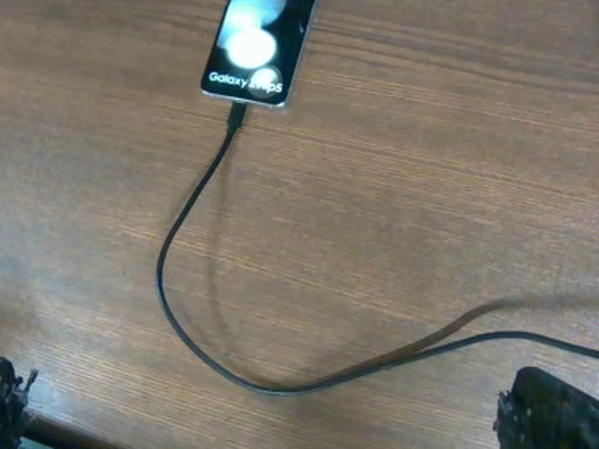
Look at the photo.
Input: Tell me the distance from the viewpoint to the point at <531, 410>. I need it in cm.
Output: 9.2 centimetres
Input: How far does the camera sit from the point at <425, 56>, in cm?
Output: 38.1 centimetres
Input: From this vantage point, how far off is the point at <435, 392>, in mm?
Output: 337 millimetres
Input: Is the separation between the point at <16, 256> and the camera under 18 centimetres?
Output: no
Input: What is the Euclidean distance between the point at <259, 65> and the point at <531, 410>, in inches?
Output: 13.6 inches
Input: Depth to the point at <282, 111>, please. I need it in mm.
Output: 387 millimetres
